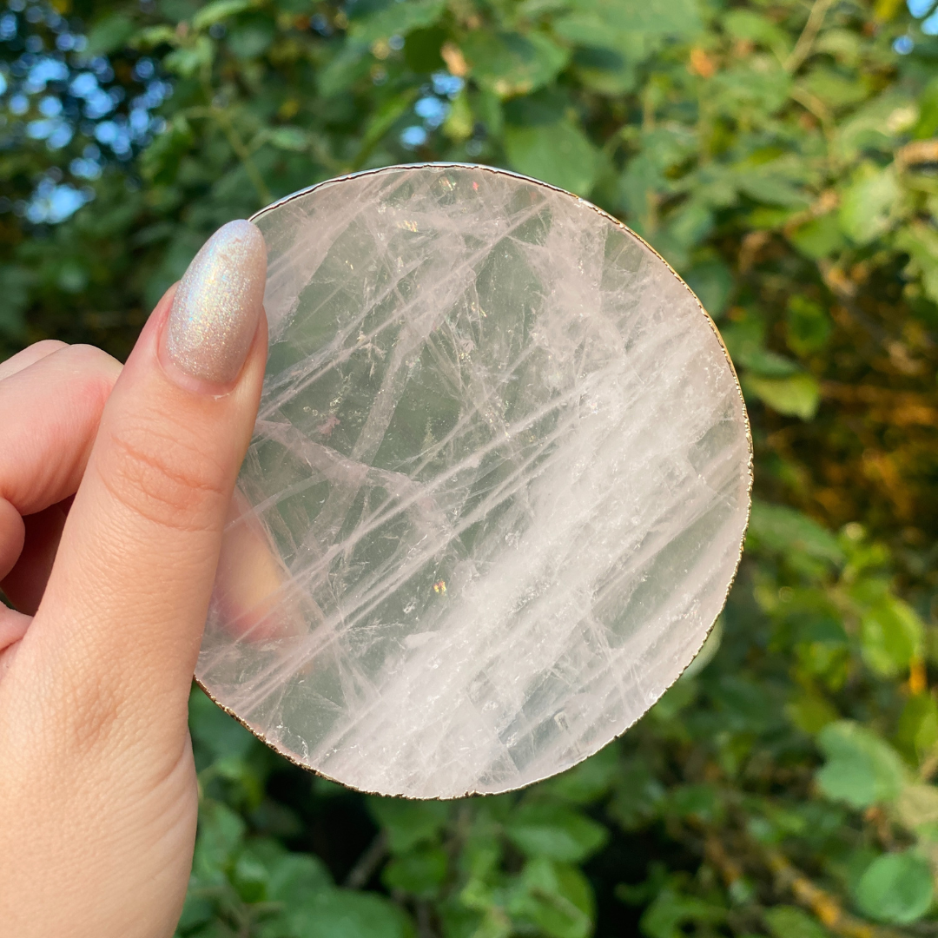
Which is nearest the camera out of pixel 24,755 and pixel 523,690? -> pixel 24,755
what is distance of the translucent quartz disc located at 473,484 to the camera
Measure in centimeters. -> roughly 18.5 centimeters
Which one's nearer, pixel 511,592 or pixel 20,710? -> pixel 20,710
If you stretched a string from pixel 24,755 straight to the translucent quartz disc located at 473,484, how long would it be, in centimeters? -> roughly 7.1 centimeters
